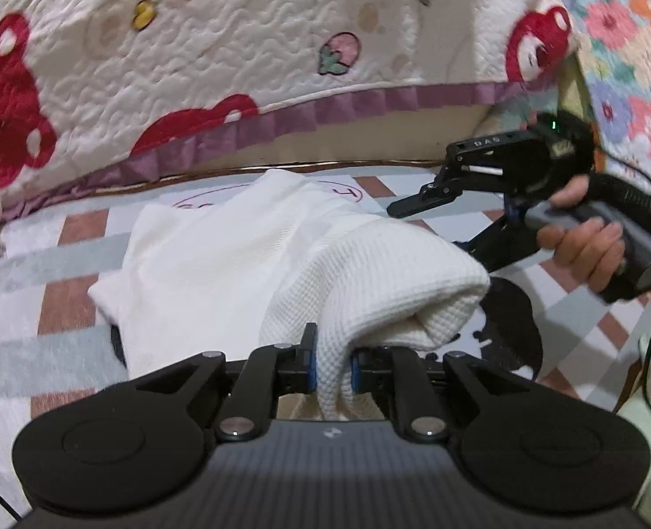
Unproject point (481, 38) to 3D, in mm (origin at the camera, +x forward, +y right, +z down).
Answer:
(451, 290, -419)

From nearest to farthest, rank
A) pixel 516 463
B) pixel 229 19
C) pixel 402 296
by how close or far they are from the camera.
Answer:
pixel 516 463, pixel 402 296, pixel 229 19

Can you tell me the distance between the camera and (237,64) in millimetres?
372

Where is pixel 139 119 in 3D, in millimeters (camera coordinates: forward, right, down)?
(361, -253, -194)

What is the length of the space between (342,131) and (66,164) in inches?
17.14

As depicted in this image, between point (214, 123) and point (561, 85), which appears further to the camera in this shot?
point (561, 85)

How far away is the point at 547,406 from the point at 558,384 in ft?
0.949

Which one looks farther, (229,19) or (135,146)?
(135,146)

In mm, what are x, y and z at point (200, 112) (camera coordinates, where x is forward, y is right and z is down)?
(394, -173, -208)

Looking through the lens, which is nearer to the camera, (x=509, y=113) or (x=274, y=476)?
(x=274, y=476)

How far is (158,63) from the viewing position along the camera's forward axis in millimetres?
325

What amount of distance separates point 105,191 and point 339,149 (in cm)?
38.0

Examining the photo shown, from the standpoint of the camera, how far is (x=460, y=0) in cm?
40.0

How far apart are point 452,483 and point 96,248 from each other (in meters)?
0.391

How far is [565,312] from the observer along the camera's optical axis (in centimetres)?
34.4

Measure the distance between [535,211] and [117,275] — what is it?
0.358 meters

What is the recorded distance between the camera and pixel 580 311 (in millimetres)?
349

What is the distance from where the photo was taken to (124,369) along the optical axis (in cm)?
21.8

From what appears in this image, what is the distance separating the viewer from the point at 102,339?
23.2cm

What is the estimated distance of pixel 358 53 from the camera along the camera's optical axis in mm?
422

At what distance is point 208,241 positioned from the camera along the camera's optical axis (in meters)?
0.286

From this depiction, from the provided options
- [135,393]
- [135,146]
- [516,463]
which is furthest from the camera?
[135,146]

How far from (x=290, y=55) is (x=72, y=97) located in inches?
12.23
